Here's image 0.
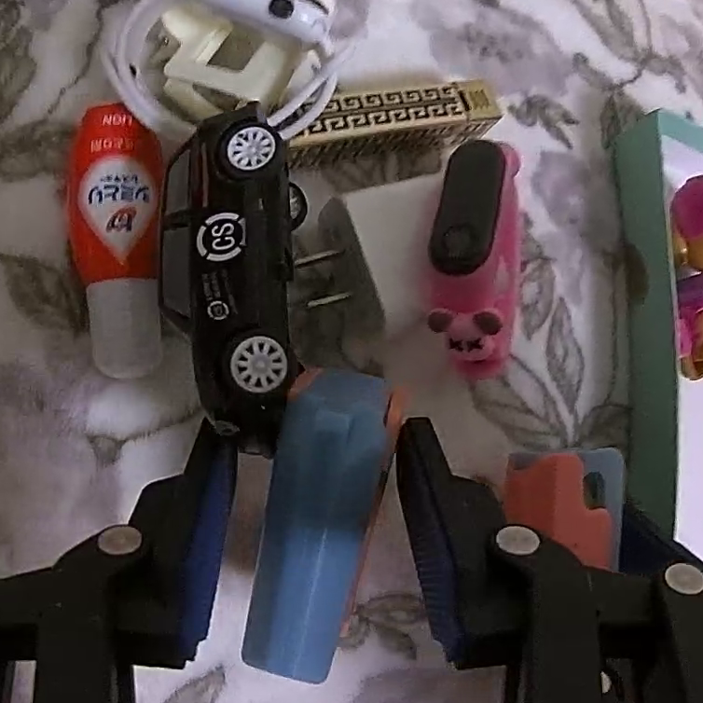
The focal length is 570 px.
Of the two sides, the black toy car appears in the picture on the left.
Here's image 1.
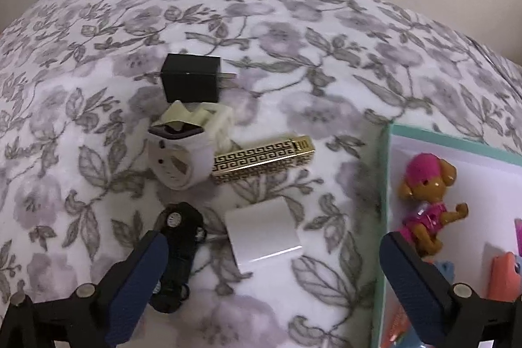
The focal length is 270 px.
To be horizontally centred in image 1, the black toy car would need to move right.
